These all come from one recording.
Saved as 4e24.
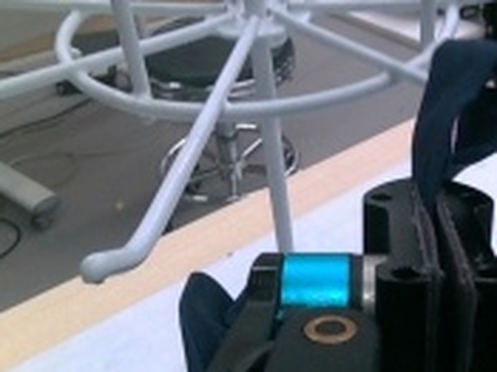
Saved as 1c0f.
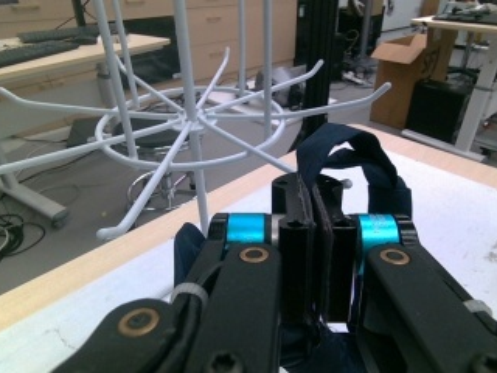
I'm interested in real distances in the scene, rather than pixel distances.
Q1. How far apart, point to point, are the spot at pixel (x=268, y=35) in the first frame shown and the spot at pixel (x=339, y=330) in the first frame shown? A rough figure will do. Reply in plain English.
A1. The straight-line distance between the spot at pixel (x=268, y=35) in the first frame shown and the spot at pixel (x=339, y=330) in the first frame shown is 103 mm.

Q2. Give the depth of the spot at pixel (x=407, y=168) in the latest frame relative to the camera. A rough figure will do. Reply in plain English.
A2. Measured from the camera, the spot at pixel (x=407, y=168) in the latest frame is 535 mm away.

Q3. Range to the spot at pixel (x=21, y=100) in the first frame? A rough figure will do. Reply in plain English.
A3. The camera sees the spot at pixel (x=21, y=100) in the first frame at a depth of 2168 mm.

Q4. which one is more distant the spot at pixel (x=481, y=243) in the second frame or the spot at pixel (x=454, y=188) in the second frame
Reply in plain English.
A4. Between the spot at pixel (x=481, y=243) in the second frame and the spot at pixel (x=454, y=188) in the second frame, the greater distance from the camera belongs to the spot at pixel (x=454, y=188) in the second frame.

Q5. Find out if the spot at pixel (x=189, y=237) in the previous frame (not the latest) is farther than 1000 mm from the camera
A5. no

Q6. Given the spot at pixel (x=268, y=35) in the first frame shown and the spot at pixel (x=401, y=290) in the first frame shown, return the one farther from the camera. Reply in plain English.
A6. For the spot at pixel (x=268, y=35) in the first frame shown versus the spot at pixel (x=401, y=290) in the first frame shown, the deeper object is the spot at pixel (x=268, y=35) in the first frame shown.

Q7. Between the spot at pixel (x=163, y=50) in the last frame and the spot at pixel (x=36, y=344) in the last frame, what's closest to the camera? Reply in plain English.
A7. Depth-wise, of the spot at pixel (x=163, y=50) in the last frame and the spot at pixel (x=36, y=344) in the last frame, the nearer is the spot at pixel (x=36, y=344) in the last frame.

